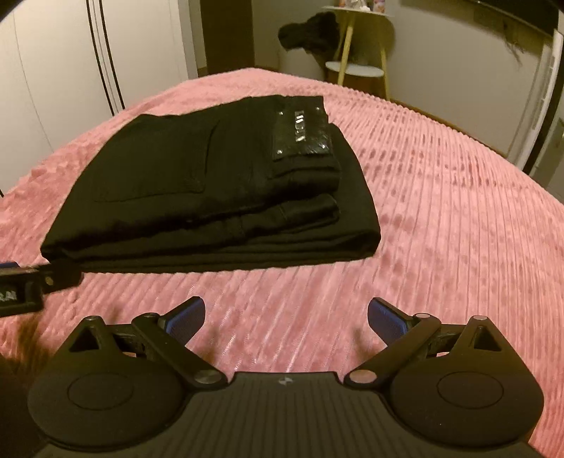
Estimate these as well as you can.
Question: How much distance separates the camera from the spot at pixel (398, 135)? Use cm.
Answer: 34.1 cm

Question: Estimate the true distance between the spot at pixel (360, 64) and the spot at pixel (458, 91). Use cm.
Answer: 67.8 cm

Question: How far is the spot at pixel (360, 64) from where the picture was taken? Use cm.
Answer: 143.8 cm

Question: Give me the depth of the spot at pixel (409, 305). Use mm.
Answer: 180 mm

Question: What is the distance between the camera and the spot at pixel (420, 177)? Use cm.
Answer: 28.2 cm

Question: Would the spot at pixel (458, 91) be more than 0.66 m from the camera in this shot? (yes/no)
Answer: yes

